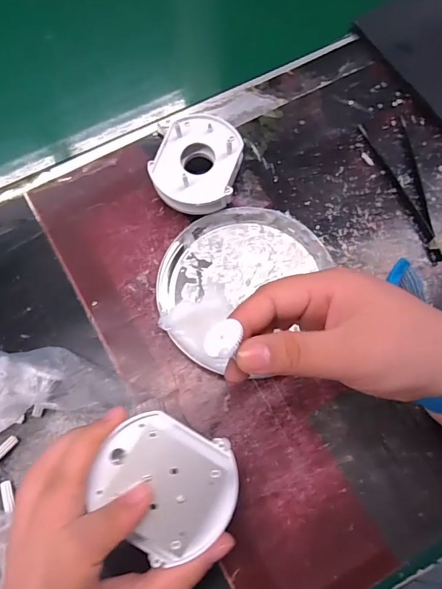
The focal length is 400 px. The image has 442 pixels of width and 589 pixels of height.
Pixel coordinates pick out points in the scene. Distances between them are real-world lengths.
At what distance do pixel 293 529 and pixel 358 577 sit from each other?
4.8 centimetres

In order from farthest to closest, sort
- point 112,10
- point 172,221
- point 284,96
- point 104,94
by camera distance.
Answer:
1. point 104,94
2. point 112,10
3. point 284,96
4. point 172,221

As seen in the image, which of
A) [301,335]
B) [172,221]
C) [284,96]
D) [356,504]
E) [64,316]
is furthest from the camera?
[284,96]

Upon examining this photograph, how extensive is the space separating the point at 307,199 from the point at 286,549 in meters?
0.256

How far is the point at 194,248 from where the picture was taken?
315 mm

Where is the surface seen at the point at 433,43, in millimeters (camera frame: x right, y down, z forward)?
(189, -220, 384)

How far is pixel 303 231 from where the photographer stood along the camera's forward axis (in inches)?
12.25

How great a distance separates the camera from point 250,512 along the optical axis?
9.74 inches

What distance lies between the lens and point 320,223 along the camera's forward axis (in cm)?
32.8

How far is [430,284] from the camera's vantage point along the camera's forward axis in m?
0.307

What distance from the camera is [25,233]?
320mm

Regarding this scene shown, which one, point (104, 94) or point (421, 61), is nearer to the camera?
point (421, 61)

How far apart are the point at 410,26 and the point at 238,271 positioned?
0.937 ft

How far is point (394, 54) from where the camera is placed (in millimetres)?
384

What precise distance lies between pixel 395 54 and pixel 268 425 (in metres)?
0.346

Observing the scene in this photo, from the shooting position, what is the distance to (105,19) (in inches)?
28.53

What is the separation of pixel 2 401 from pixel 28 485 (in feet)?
0.270

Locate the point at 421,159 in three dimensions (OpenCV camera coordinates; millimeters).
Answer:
(166, -109, 348)

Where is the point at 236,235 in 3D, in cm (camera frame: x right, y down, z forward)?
(1.2, -4.4, 32.0)

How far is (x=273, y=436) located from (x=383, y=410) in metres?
0.078

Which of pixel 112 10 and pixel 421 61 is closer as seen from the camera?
pixel 421 61

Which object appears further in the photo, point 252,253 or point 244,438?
point 252,253

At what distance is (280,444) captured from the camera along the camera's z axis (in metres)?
0.263
